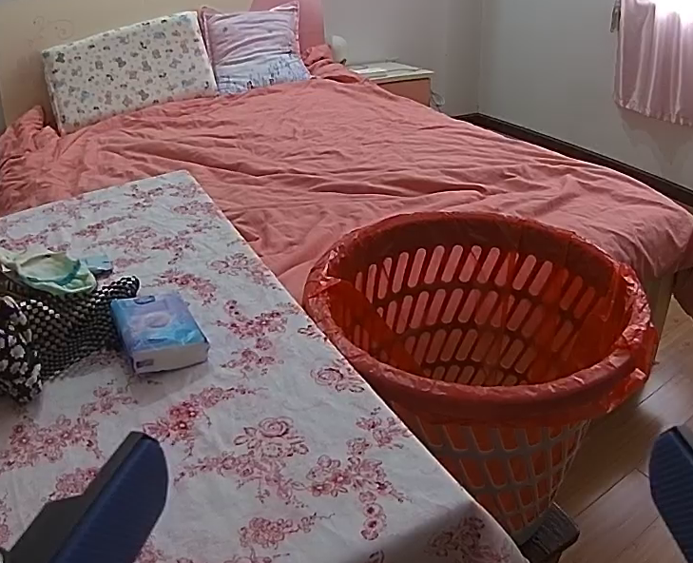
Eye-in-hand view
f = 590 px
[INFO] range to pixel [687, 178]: 2.33 m
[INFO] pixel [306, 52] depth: 2.52 m
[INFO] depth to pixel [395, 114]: 1.90 m
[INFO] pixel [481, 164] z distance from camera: 1.45 m
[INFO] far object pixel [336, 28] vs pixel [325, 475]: pixel [336, 28]
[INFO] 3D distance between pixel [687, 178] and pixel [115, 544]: 2.81 m
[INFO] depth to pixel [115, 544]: 0.09 m
